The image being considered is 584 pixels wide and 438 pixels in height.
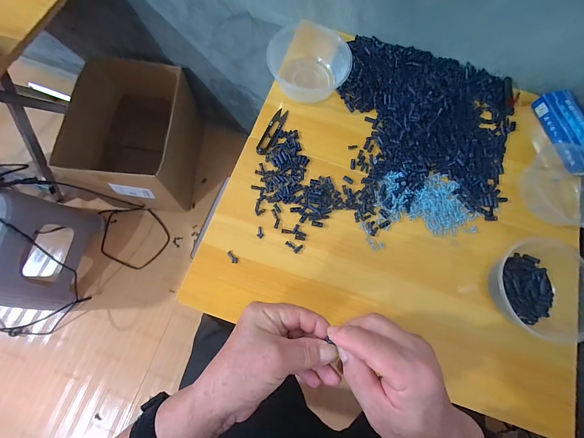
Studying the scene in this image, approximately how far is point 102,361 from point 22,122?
719mm

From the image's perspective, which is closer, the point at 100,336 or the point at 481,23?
the point at 481,23

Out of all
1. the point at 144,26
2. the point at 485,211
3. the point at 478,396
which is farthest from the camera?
the point at 144,26

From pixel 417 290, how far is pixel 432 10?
51.0cm

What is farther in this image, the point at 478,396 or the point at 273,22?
the point at 273,22

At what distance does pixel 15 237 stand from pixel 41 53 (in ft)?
2.345

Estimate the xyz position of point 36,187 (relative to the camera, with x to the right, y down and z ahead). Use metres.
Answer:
(-0.829, -0.102, 0.898)

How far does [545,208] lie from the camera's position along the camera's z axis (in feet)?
1.537

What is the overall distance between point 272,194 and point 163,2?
1.841 feet

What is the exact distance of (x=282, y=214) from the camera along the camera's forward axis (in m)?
0.450

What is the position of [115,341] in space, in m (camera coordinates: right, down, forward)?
(-0.544, 0.376, 0.854)

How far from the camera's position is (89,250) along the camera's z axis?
2.883 feet

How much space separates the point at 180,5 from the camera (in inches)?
24.90

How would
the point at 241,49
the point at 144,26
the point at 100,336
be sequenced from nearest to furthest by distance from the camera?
the point at 241,49 < the point at 144,26 < the point at 100,336

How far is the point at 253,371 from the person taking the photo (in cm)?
21.9

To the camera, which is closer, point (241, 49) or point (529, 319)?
point (529, 319)

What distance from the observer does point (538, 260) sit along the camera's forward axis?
0.433m

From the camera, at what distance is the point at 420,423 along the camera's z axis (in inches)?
8.02

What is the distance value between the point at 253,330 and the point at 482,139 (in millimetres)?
512

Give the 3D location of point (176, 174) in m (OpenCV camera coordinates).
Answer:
(-0.346, -0.134, 0.830)

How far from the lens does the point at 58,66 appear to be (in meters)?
1.022

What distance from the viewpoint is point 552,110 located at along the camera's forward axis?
505 mm

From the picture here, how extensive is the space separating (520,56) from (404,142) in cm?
28.7
